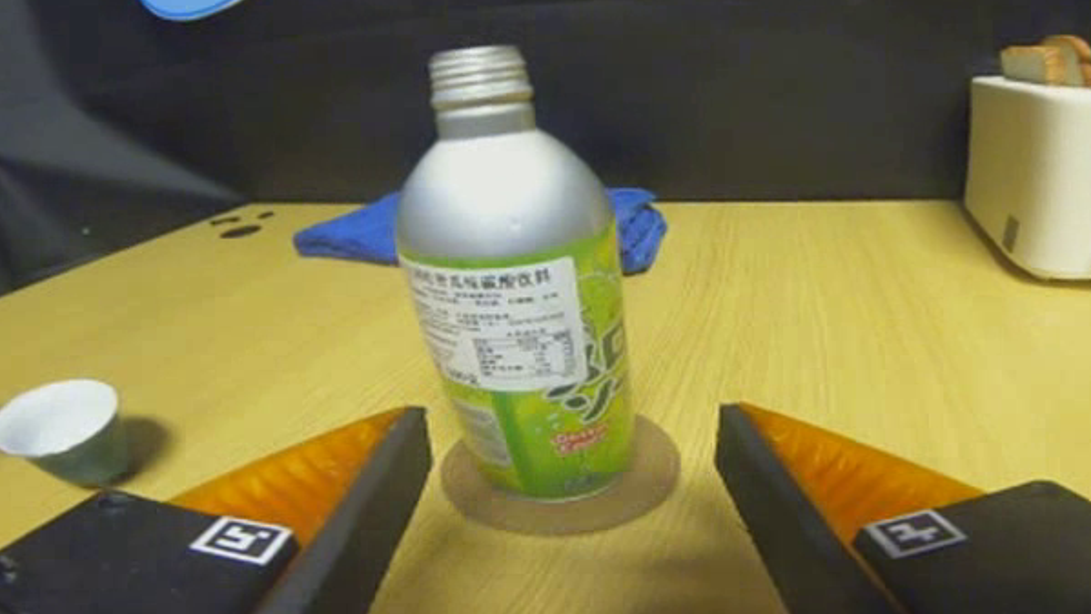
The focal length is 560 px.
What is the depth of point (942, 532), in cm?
6.2
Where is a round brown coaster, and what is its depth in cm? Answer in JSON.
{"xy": [503, 511], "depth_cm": 18.6}
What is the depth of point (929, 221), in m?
0.402
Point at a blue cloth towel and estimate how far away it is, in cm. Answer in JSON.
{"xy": [357, 234], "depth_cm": 49.7}
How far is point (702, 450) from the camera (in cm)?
21.0
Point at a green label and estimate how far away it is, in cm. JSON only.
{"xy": [520, 316], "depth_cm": 14.8}
